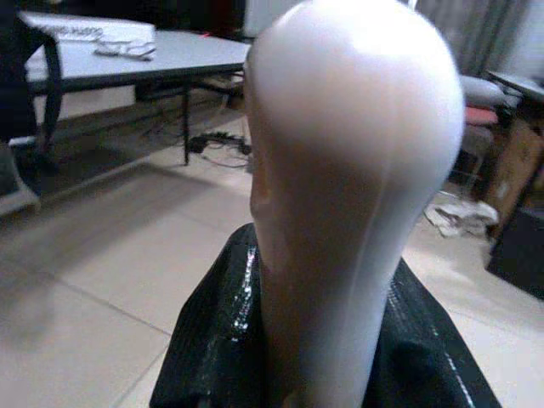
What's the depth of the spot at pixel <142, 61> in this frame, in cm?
75
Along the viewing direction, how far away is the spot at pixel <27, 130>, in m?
0.43
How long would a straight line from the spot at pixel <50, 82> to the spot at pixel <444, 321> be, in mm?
612
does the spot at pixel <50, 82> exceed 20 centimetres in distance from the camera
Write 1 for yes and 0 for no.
1
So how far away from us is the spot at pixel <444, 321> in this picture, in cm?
6
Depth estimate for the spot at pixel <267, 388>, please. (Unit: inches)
3
